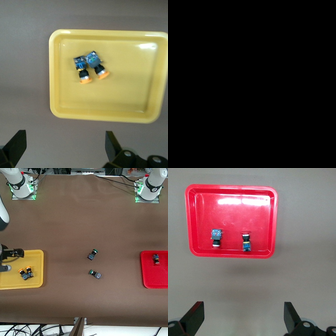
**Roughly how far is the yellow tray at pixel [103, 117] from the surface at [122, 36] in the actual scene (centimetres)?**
24.3 cm.

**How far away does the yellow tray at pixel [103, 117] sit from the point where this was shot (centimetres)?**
42.9 cm.

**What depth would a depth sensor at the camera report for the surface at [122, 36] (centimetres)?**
36.5 cm.

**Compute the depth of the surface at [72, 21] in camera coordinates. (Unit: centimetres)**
38.1 cm.

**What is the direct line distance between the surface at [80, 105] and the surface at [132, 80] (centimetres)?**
17.7 cm.

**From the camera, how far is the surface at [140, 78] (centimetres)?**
41.6 cm.

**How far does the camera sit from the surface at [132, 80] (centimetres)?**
41.9 cm.

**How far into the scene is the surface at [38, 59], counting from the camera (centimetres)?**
41.0 cm.

